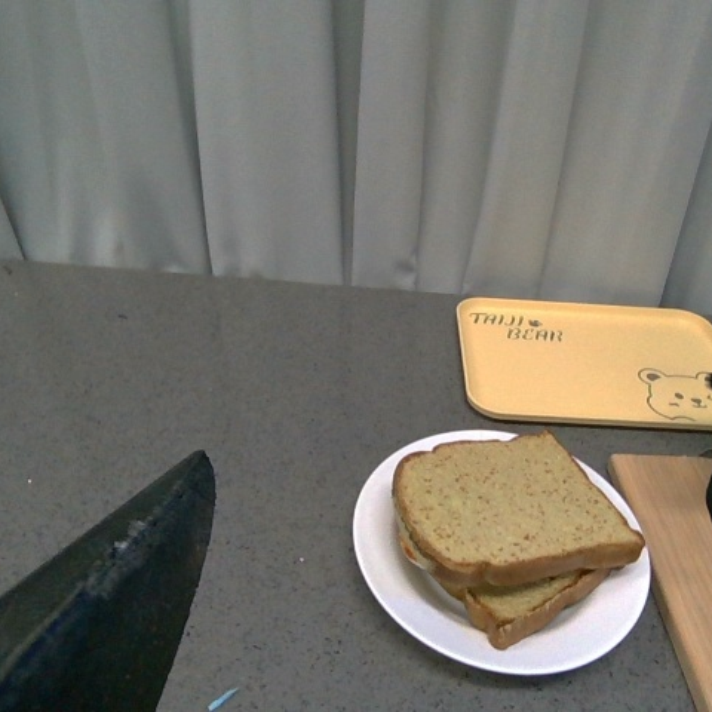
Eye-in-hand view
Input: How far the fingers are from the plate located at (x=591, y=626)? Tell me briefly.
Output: roughly 12.1 in
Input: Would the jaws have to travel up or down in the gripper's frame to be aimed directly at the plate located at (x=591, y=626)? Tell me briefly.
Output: It's down in the gripper's frame.
